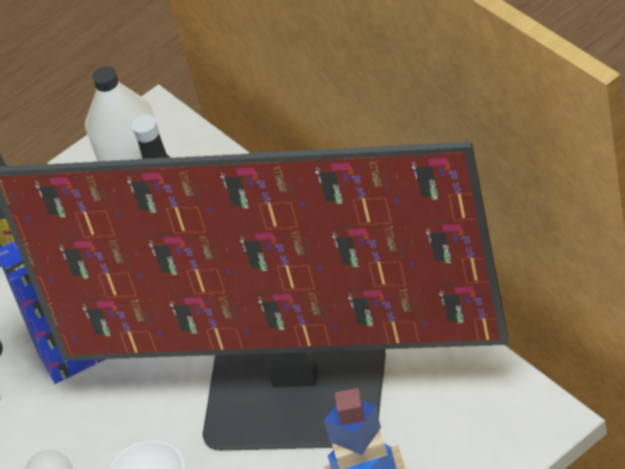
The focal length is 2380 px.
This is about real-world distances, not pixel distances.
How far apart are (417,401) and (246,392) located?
21.6 cm

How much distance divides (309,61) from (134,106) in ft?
0.798

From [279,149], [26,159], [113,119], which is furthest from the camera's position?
[26,159]

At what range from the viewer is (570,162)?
104.51 inches

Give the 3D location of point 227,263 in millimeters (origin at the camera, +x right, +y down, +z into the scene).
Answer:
(-100, 34, 2779)

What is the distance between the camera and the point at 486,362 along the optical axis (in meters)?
2.943

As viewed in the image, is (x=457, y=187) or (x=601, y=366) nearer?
(x=457, y=187)

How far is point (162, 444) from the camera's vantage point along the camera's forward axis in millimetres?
2908

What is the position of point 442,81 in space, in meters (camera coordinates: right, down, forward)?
(0.153, -0.179, 2.791)

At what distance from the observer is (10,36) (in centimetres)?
468.4

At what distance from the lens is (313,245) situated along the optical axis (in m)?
2.740

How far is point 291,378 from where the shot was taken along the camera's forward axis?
294.7cm

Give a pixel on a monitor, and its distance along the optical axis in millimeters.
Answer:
[263, 271], 2783 millimeters

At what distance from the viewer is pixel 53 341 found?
117.89 inches

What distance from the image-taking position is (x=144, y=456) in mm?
2921

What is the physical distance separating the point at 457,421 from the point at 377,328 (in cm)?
15.9

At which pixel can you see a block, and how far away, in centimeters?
(354, 432), 270.5 centimeters

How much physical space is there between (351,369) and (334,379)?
2.5 centimetres

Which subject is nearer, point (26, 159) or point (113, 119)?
point (113, 119)
